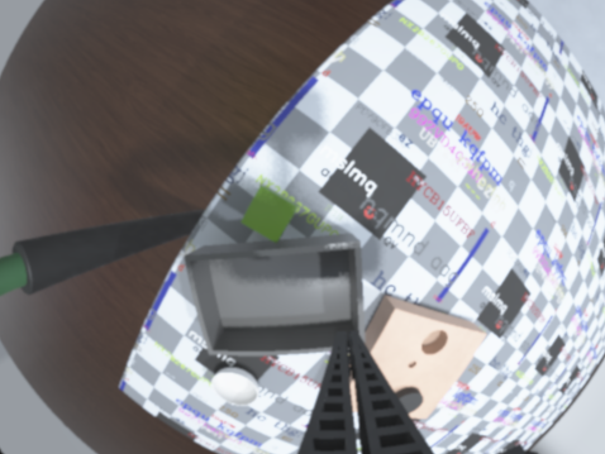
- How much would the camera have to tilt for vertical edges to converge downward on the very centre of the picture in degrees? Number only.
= 7
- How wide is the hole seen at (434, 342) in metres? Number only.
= 0.028
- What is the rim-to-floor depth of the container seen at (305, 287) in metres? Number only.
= 0.034
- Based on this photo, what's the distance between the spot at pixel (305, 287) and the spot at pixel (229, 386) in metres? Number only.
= 0.153
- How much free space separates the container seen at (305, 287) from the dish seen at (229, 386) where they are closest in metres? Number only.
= 0.038
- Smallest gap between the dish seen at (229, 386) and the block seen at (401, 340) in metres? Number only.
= 0.076
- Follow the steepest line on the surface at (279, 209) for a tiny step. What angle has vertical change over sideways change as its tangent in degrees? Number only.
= 0
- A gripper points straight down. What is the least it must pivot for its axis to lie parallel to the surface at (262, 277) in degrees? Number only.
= 90
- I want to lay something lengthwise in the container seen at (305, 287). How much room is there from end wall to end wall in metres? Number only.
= 0.123
